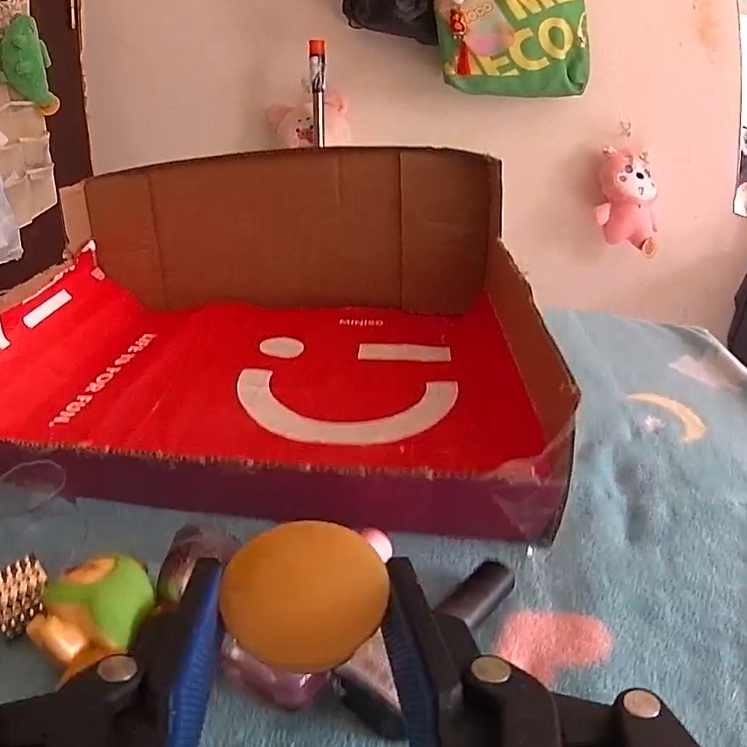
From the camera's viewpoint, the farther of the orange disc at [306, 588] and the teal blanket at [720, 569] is the teal blanket.
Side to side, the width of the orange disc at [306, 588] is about 36 millimetres.
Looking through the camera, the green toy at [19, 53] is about 776 millimetres away.
